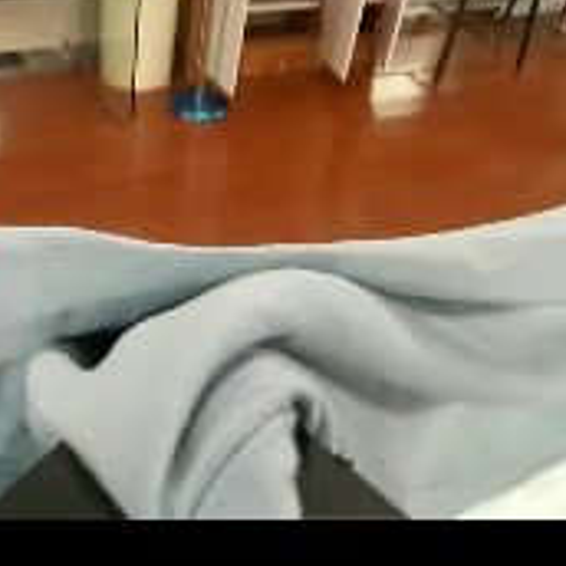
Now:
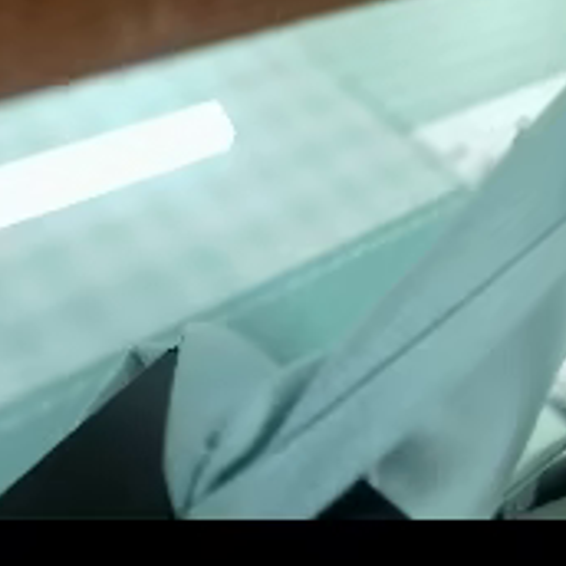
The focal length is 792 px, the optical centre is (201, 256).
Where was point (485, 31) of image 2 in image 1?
out of view
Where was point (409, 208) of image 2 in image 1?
out of view
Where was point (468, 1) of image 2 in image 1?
out of view
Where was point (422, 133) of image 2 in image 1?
out of view
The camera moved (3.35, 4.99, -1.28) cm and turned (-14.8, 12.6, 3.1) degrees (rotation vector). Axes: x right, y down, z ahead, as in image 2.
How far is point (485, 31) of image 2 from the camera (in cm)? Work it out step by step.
In image 1: out of view, so can't triangulate
Estimated depth ≈ 132.6 cm
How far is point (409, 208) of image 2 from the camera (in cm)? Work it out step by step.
In image 1: out of view, so can't triangulate
Estimated depth ≈ 100.2 cm
